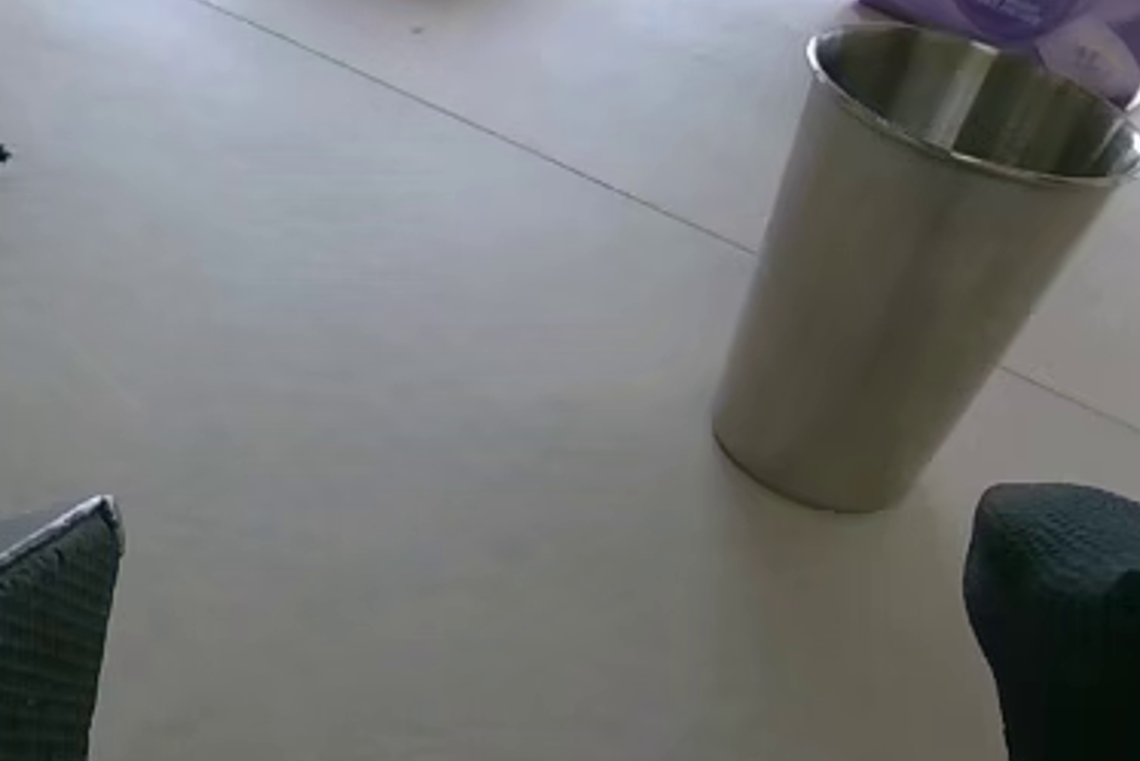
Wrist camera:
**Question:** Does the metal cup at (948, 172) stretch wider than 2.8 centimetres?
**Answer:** Yes.

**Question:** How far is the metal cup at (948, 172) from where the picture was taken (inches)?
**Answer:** I'd estimate 7.9 inches.

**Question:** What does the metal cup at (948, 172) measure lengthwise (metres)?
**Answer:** My estimate is 0.096 metres.

